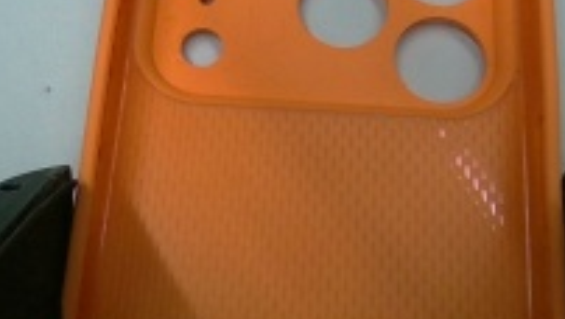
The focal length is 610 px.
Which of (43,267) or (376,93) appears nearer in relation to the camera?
(43,267)

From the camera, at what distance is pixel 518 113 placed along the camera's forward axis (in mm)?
96

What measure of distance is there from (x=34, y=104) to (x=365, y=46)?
6.2cm

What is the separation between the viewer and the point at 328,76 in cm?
9.9

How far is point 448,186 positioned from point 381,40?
0.026 metres

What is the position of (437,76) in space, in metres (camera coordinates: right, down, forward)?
(0.025, -0.014, 0.101)

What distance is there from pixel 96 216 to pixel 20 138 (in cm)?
3.2

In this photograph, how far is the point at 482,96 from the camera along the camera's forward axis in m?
0.098

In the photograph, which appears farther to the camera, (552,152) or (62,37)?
(62,37)

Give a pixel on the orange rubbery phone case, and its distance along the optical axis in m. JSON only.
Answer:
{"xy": [317, 214], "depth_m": 0.092}

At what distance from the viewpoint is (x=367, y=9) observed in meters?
0.104

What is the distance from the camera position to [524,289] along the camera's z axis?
8.9 cm

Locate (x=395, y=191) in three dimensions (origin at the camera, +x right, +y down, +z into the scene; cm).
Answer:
(1.7, 0.5, 9.3)

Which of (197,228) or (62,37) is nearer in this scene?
(197,228)

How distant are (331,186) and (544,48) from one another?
3.7 cm

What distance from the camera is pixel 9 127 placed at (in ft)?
0.363

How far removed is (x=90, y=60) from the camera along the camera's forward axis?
0.377 feet

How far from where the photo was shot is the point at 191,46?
0.331 ft
